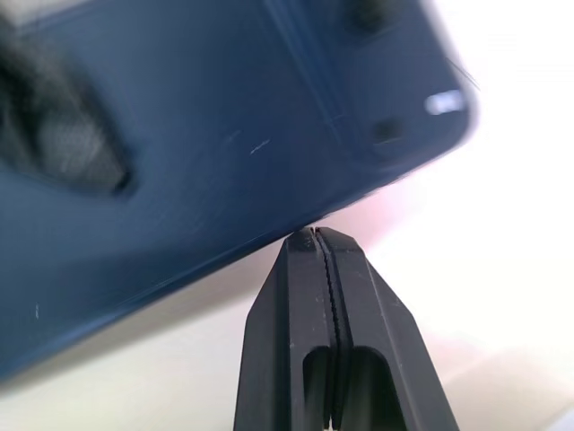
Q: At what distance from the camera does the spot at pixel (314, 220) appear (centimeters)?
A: About 9.4 centimeters
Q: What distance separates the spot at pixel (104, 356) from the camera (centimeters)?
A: About 8.8 centimeters
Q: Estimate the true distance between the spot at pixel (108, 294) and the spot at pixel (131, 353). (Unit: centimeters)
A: About 1.6 centimeters
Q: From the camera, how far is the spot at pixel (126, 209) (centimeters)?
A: About 8.8 centimeters
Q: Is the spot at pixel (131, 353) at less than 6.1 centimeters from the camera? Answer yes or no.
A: No
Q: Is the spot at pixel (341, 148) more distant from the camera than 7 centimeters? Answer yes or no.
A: Yes
